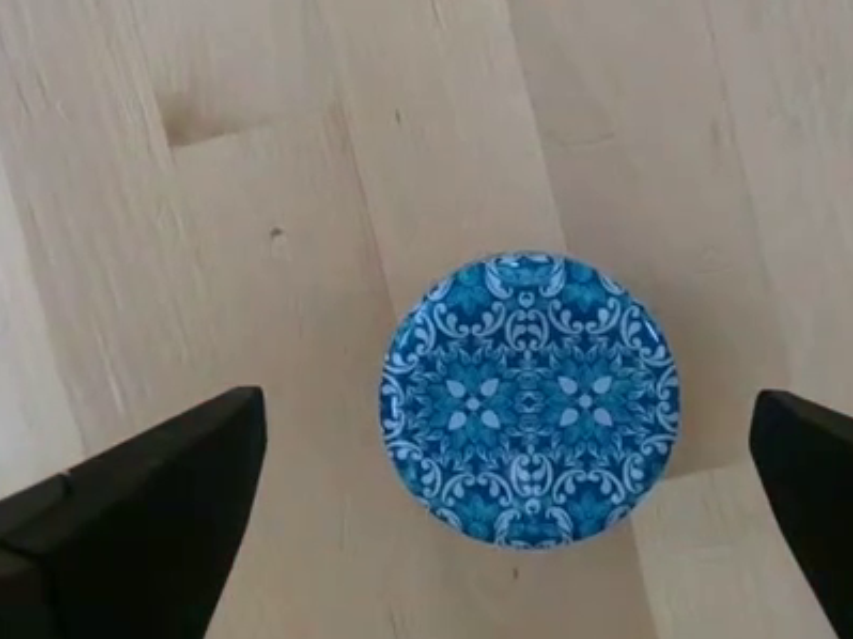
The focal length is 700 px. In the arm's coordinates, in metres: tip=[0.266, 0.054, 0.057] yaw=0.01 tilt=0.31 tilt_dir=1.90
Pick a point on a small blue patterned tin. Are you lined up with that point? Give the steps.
Small blue patterned tin: at (529, 387)
Spot straight below the gripper: (521, 388)
Gap right in the image ≈ 0.002 m
Gap up in the image ≈ 0.000 m
Image right, in the arm's axes = (cos(yaw), sin(yaw)) = (cos(0.01), sin(0.01)) = (1.000, 0.010)
Image up, in the arm's axes = (-sin(yaw), cos(yaw)) = (-0.010, 1.000)
Move = gap right × image right + gap up × image up = 0.002 × (1.000, 0.010) + 0.000 × (-0.010, 1.000) = (0.002, 0.000) m
Goal = tip + move = (0.266, 0.054) + (0.002, 0.000) = (0.268, 0.054) m
Length of the move = √(0.002² + 0.000²) = 0.002 m
Lined up (within 0.02 m)? 0.002 < 0.02, so yes
